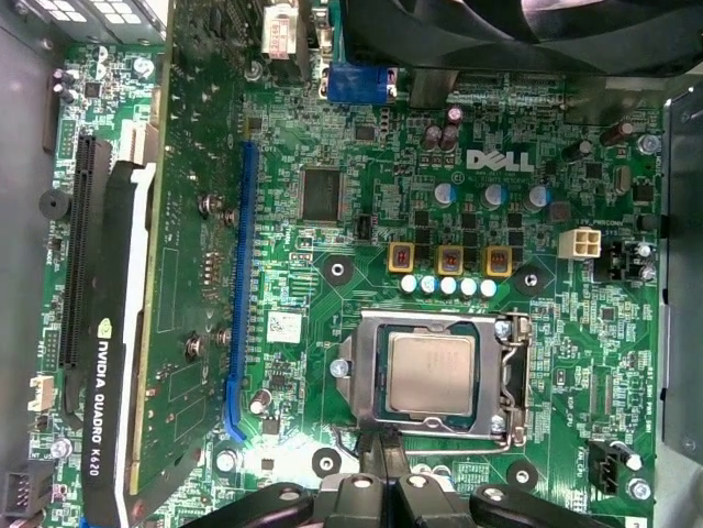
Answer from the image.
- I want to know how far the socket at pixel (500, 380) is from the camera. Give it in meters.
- About 0.164 meters.
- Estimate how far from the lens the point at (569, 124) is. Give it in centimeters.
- About 17.1 centimeters.
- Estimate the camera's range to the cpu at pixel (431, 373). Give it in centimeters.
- About 16.2 centimeters.
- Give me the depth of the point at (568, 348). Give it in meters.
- About 0.167 meters.
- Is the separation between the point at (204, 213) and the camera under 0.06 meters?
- No.
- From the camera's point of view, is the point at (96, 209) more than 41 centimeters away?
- No.
